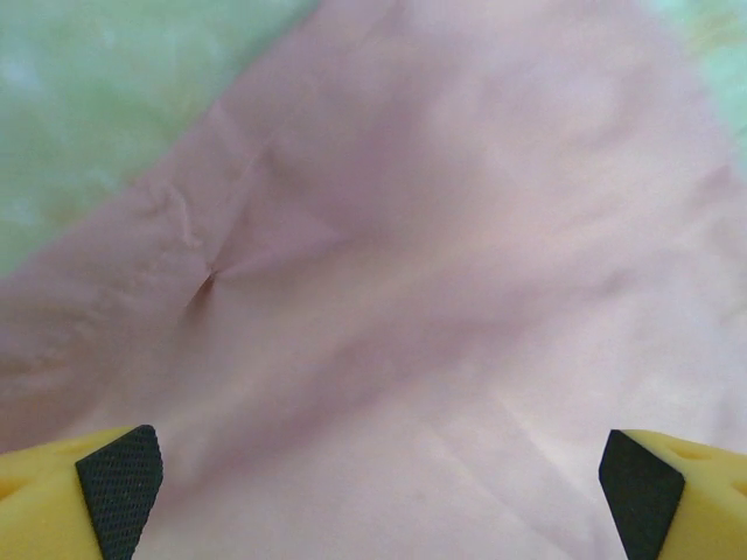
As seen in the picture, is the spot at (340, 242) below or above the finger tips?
Above.
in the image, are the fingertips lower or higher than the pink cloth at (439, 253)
Lower.
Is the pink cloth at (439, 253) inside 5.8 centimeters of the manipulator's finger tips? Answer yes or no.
No.
